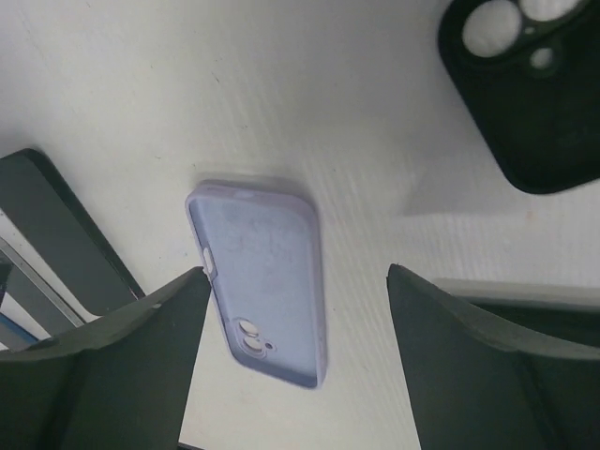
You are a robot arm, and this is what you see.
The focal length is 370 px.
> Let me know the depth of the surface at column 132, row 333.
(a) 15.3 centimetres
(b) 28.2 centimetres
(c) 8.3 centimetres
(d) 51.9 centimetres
(c)
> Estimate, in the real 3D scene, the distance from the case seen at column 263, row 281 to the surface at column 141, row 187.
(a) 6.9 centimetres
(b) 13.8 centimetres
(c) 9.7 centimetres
(c)
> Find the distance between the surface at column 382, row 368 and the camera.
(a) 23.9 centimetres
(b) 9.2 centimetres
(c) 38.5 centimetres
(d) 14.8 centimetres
(a)
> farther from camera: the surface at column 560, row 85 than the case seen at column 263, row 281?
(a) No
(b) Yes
(a)
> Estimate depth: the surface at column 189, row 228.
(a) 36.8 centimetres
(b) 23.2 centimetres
(b)
